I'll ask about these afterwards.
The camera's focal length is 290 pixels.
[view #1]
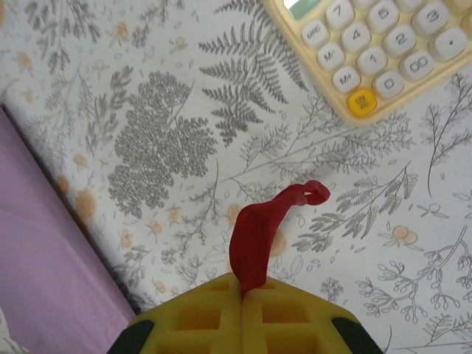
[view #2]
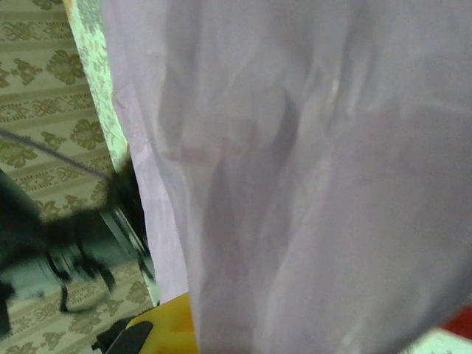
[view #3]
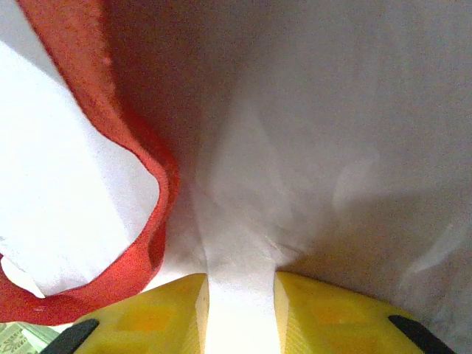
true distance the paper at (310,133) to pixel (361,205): 2.1 centimeters
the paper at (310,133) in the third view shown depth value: 6.5 centimeters
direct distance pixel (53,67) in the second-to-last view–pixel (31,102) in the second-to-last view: 8.3 centimeters
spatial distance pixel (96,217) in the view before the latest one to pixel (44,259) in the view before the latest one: 4.6 centimeters
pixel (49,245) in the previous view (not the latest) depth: 21.2 centimeters
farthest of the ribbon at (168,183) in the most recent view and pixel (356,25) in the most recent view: the ribbon at (168,183) in the most recent view
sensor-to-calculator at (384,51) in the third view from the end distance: 18.0 centimeters
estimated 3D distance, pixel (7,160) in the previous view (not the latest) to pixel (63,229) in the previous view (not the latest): 47.0 centimeters
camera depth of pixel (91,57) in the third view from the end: 29.0 centimeters
